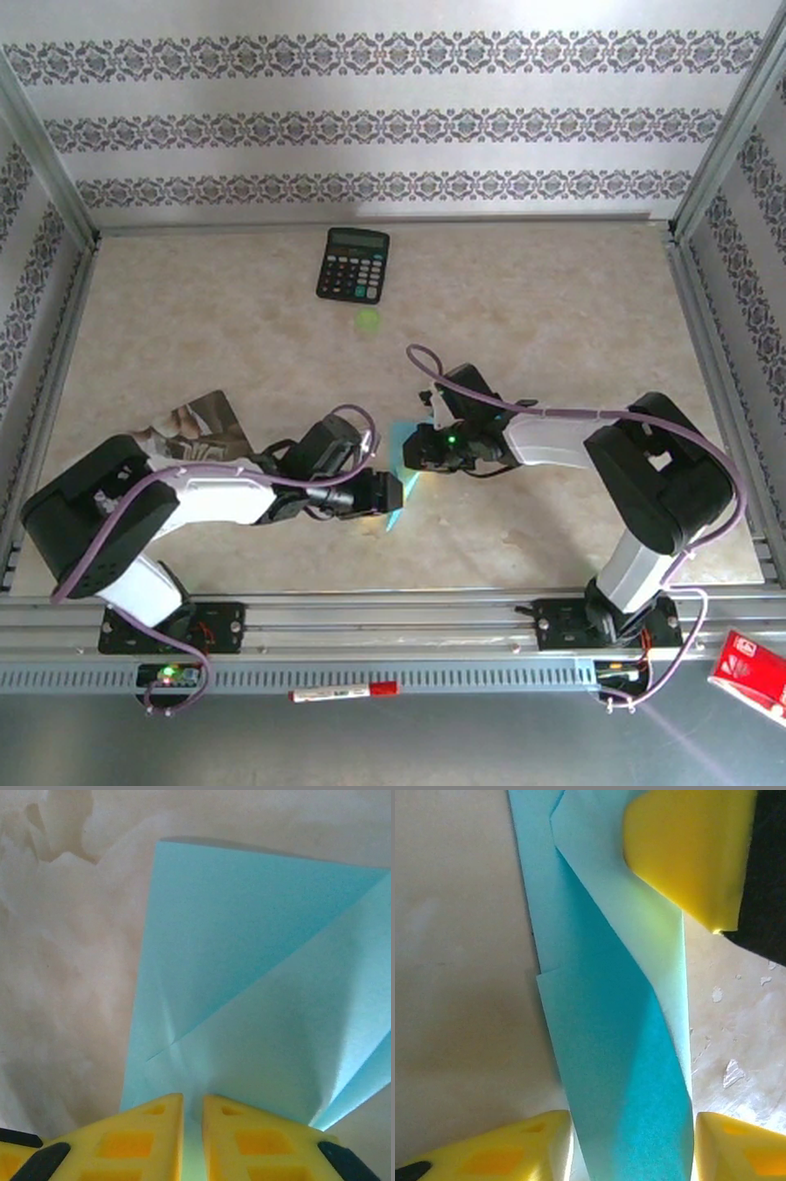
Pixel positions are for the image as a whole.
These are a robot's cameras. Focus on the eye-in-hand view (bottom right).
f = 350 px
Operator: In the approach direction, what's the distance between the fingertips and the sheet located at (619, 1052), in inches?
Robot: 0.4
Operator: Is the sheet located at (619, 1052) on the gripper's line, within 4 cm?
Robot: Yes.
